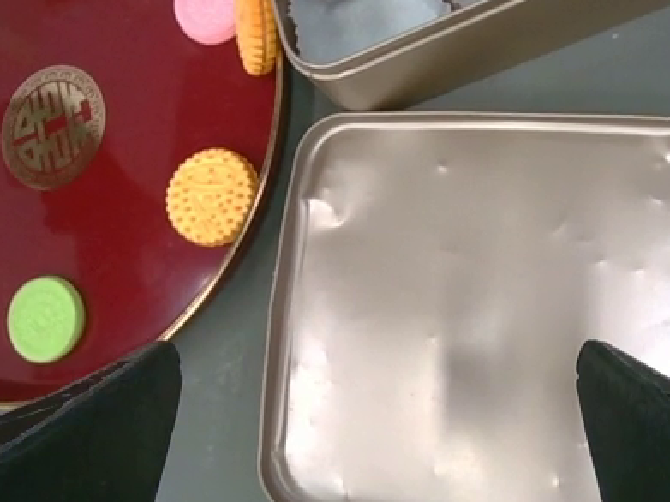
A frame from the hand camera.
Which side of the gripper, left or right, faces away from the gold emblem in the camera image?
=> right
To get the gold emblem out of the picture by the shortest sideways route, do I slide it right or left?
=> left
